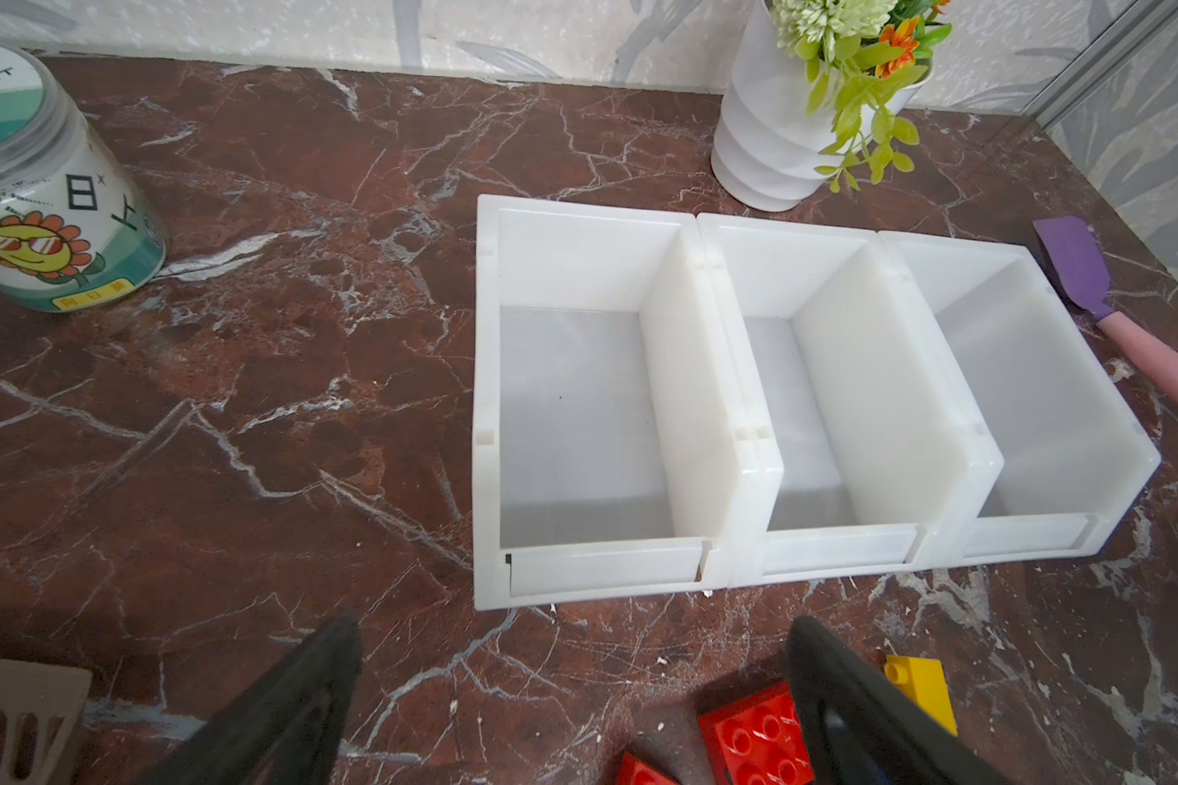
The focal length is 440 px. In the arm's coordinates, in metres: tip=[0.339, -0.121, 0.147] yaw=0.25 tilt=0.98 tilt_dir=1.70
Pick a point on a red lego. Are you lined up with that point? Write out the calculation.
Red lego: at (754, 742)
Spot straight below the gripper: (515, 648)
Gap right in the image ~ 0.109 m
Gap up in the image ~ -0.037 m
Image right, in the arm's axes = (cos(yaw), sin(yaw)) = (cos(0.25), sin(0.25)) = (0.969, 0.247)
Image up, in the arm's axes = (-sin(yaw), cos(yaw)) = (-0.247, 0.969)
Move = gap right * image right + gap up * image up = 0.109 * (0.969, 0.247) + (-0.037) * (-0.247, 0.969) = (0.115, -0.009) m
Goal = tip + move = (0.339, -0.121) + (0.115, -0.009) = (0.454, -0.130) m
Distance to move = sqrt(0.115**2 + (-0.009)**2) = 0.115 m
Lined up (within 0.02 m)? 0.115 >= 0.02, so no
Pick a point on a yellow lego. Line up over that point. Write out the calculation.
Yellow lego: at (915, 674)
Spot straight below the gripper: (515, 648)
Gap right in the image ~ 0.207 m
Gap up in the image ~ -0.014 m
Image right, in the arm's axes = (cos(yaw), sin(yaw)) = (cos(0.25), sin(0.25)) = (0.969, 0.247)
Image up, in the arm's axes = (-sin(yaw), cos(yaw)) = (-0.247, 0.969)
Move = gap right * image right + gap up * image up = 0.207 * (0.969, 0.247) + (-0.014) * (-0.247, 0.969) = (0.204, 0.038) m
Goal = tip + move = (0.339, -0.121) + (0.204, 0.038) = (0.543, -0.083) m
Distance to move = sqrt(0.204**2 + 0.038**2) = 0.208 m
Lined up before moving (within 0.02 m)? 0.208 >= 0.02, so no
